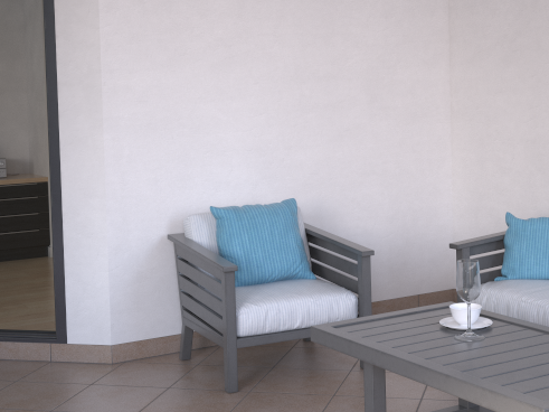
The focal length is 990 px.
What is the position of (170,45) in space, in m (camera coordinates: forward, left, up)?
(5.25, 0.55, 0.85)

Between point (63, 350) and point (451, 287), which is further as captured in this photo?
point (451, 287)

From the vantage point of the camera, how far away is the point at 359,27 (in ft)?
19.1

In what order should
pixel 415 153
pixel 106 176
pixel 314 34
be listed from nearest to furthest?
pixel 106 176 < pixel 314 34 < pixel 415 153

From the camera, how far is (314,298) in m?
4.85

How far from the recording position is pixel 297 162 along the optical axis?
5.70 m

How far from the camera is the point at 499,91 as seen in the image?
582 centimetres

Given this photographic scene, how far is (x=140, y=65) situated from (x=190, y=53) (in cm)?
30

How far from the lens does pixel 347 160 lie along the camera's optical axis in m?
5.87

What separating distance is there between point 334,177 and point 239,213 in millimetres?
917

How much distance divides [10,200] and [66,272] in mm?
4160

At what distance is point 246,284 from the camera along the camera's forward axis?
5042 mm

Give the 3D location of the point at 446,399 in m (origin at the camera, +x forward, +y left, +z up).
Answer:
(4.47, -0.77, -0.86)

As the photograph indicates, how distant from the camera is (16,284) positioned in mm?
8086

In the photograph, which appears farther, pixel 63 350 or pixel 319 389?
pixel 63 350

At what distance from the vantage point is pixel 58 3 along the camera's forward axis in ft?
16.7

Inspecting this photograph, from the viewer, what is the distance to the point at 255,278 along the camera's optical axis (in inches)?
198

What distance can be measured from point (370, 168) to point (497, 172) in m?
0.76

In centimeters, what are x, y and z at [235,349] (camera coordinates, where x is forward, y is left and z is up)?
(467, 18, -66)

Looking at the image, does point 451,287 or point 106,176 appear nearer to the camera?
point 106,176

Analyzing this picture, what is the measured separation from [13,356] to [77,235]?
0.76 m

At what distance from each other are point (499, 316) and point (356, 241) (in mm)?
2052

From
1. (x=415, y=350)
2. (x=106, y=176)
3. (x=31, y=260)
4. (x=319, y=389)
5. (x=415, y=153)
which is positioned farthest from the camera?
(x=31, y=260)
